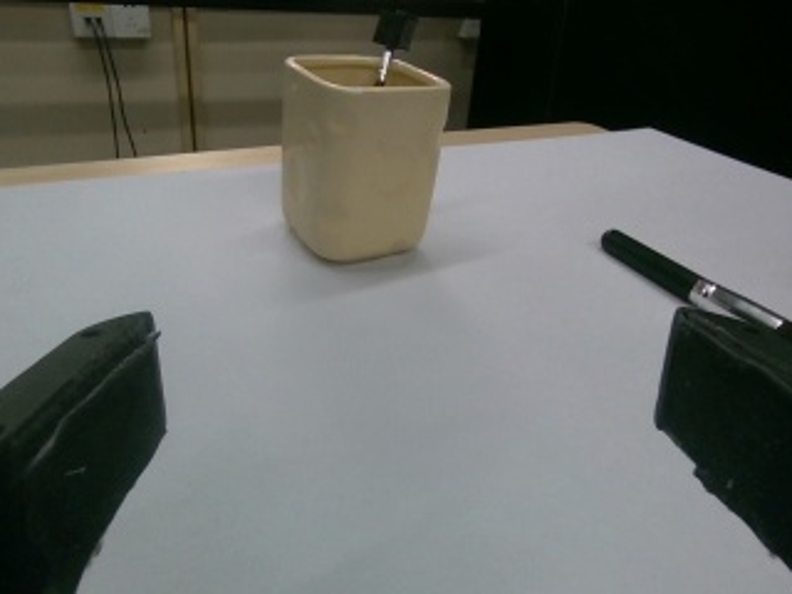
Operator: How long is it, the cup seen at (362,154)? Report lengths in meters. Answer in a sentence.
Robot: Taking its longest dimension, the cup seen at (362,154) measures about 0.133 meters.
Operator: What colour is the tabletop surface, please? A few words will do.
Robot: White or pale grey
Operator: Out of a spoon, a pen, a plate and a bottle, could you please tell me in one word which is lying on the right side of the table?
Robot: Pen
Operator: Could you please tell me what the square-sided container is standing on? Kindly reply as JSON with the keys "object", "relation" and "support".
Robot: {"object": "square-sided container", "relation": "on", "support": "table"}
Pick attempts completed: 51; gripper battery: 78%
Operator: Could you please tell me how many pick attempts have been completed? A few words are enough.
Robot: 51 pick attempts
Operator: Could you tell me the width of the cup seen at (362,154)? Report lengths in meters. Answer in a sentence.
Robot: Edge to edge, the cup seen at (362,154) spans 0.094 meters.
